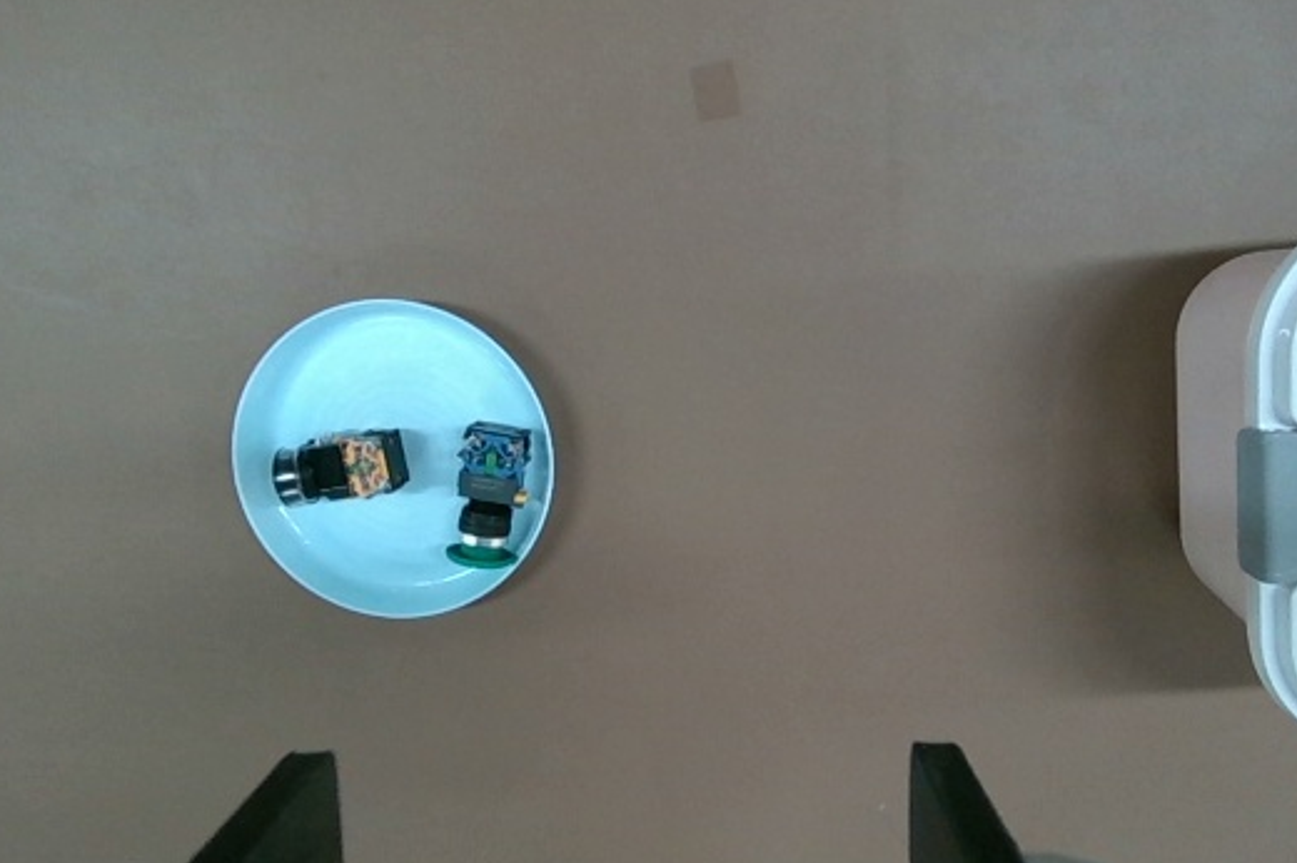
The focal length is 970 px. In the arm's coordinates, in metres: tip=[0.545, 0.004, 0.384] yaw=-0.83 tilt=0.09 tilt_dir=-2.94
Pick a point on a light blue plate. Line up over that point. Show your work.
Light blue plate: at (370, 365)
Going straight down, the gripper lands at: (706, 394)
Gap right in the picture ≈ -0.193 m
Gap up in the picture ≈ 0.019 m
Picture right, in the arm's axes = (cos(yaw), sin(yaw)) = (cos(-0.83), sin(-0.83)) = (0.675, -0.738)
Picture up, in the arm's axes = (-sin(yaw), cos(yaw)) = (0.738, 0.675)
Move = gap right × picture right + gap up × picture up = -0.193 × (0.675, -0.738) + 0.019 × (0.738, 0.675) = (-0.116, 0.155) m
New position = tip + move = (0.545, 0.004) + (-0.116, 0.155) = (0.429, 0.159) m
Length of the move = √((-0.116)² + 0.155²) = 0.194 m
Lined up already (within 0.02 m)? 0.194 ≥ 0.02, so no
